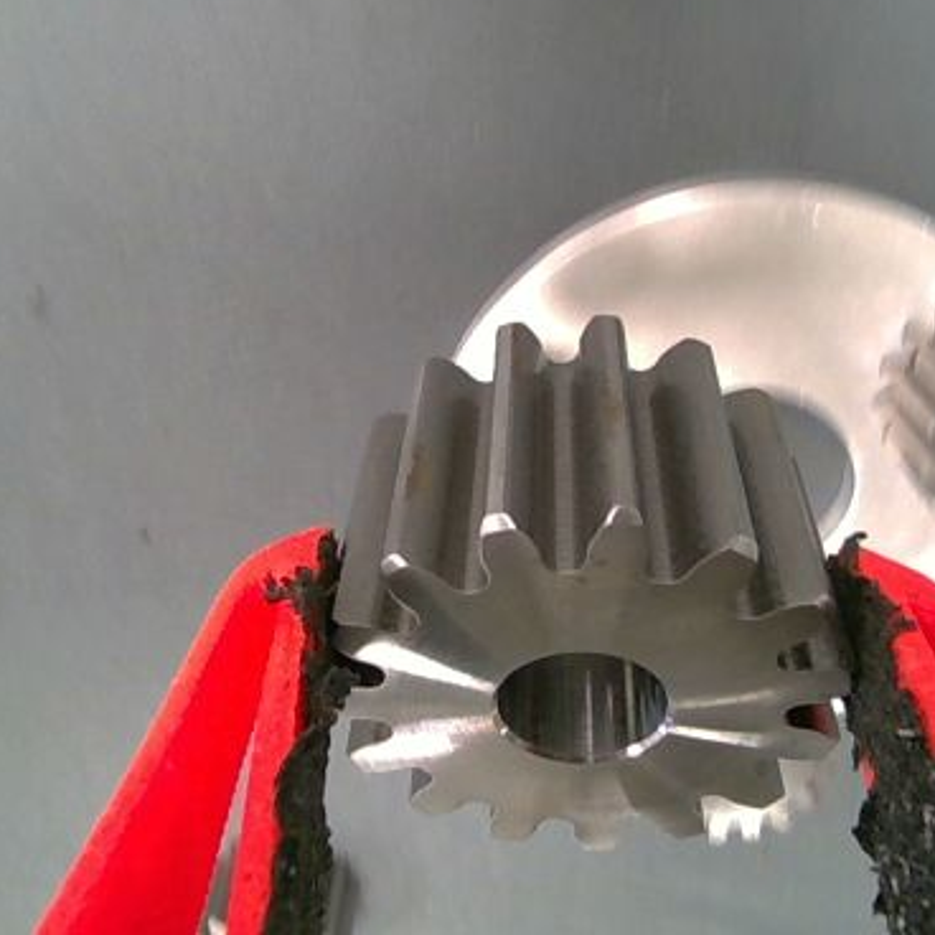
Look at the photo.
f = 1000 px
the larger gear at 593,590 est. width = 4 cm
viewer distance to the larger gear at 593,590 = 8 cm
